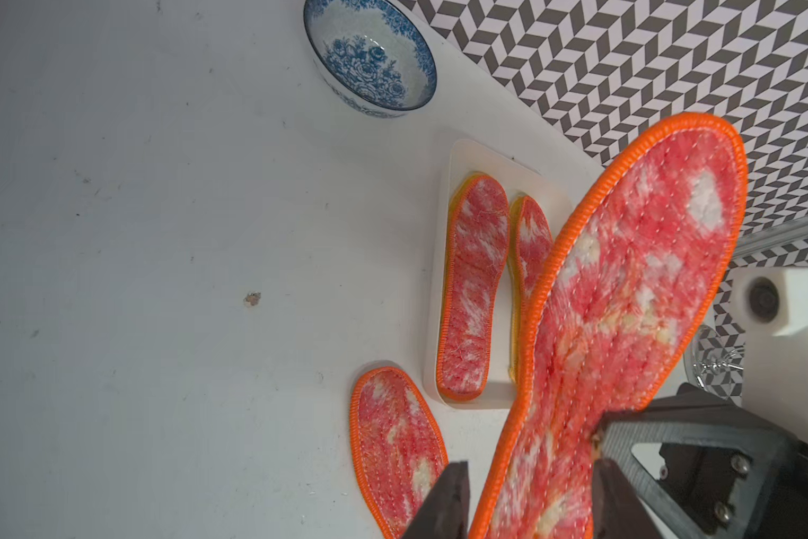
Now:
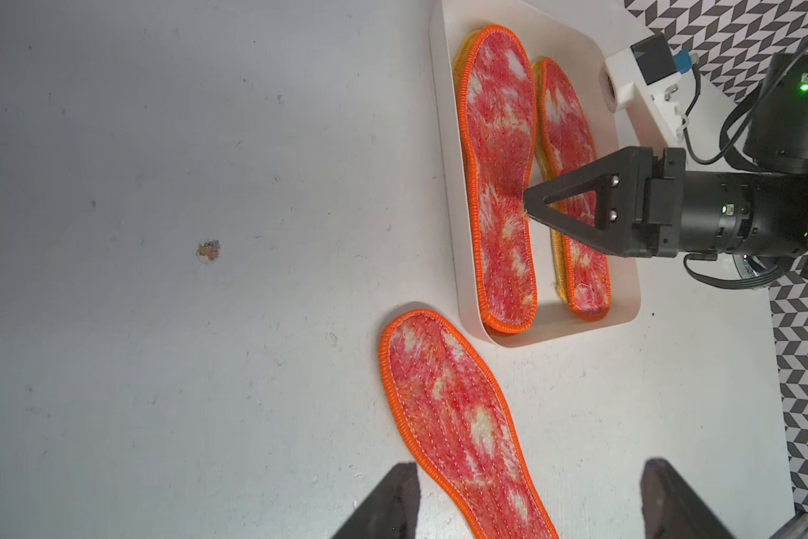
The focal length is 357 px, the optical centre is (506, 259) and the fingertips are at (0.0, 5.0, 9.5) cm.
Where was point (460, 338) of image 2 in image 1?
[419, 396]
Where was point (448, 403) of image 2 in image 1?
[398, 449]
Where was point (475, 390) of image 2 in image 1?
[423, 443]
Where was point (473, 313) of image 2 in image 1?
[431, 377]
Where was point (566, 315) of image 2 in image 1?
[512, 394]
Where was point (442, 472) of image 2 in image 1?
[380, 508]
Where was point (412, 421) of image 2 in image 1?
[365, 457]
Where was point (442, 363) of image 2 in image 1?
[400, 414]
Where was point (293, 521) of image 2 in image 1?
[253, 519]
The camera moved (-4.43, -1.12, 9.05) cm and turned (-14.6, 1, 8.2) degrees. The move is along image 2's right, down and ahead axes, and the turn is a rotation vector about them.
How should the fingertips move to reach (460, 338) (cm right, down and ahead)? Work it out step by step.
In image 1: (419, 396)
Lens distortion: small, but non-square pixels can throw off triangulation
Depth ≈ 28.1 cm
Right of the camera ≈ -3.7 cm
Down from the camera ≈ 5.8 cm
From the fingertips = (right, down, depth) - fingertips = (-3.7, 5.8, 28.1) - (0.0, 5.0, 9.5) = (-3.7, 0.8, 18.6) cm
Between the fingers? no
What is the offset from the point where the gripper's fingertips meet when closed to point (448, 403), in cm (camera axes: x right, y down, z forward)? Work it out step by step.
In image 1: (398, 449)
Lens distortion: small, but non-square pixels can throw off triangulation
Depth ≈ 26.6 cm
Right of the camera ≈ -4.4 cm
Down from the camera ≈ 10.1 cm
From the fingertips = (right, down, depth) - fingertips = (-4.4, 10.1, 26.6) - (0.0, 5.0, 9.5) = (-4.4, 5.1, 17.1) cm
Between the fingers? no
